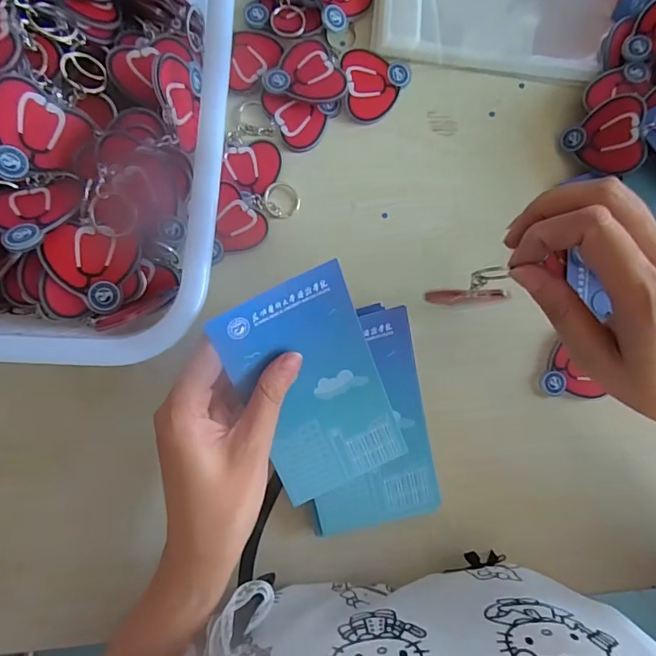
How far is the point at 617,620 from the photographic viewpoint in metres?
0.222

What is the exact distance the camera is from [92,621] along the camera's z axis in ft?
0.954

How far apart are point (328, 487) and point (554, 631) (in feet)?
0.444

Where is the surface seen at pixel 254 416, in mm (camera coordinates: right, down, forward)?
(-39, 47, 236)

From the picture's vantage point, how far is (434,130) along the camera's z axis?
1.091 ft

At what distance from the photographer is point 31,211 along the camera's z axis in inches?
9.91

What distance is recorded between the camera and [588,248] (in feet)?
0.636

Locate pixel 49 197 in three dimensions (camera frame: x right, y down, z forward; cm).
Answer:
(-16.1, -7.5, 26.0)

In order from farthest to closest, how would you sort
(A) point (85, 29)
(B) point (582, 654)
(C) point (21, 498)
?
(C) point (21, 498) → (A) point (85, 29) → (B) point (582, 654)

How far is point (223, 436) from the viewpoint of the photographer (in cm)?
23.3

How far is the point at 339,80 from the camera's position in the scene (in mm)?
314

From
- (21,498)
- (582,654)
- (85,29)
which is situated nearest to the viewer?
(582,654)

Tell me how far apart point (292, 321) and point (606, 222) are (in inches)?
6.11

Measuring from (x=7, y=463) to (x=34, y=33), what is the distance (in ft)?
0.867

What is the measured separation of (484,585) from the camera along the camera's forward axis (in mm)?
250

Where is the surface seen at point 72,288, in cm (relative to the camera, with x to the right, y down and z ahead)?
(-14.5, -2.2, 25.5)

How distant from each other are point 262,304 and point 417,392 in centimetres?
11.6

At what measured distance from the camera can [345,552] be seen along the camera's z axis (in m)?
0.302

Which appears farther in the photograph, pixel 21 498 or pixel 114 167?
pixel 21 498

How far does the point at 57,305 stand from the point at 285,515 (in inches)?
7.60

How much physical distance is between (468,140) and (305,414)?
0.768 feet

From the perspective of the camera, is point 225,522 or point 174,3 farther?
point 174,3

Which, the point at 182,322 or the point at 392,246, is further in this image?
the point at 392,246
